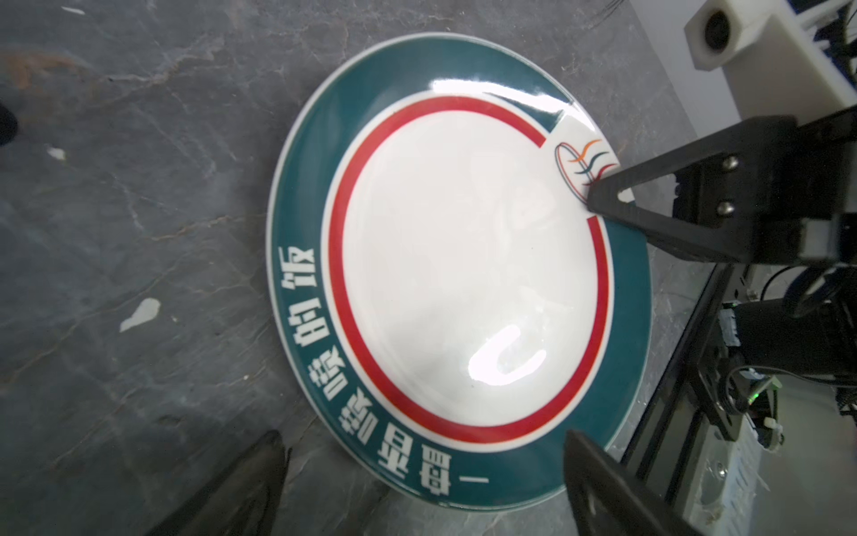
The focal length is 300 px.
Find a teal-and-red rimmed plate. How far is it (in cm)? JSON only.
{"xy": [462, 298], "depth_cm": 14.4}
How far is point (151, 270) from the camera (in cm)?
9.9
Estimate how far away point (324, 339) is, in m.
0.11
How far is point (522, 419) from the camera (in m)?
0.14
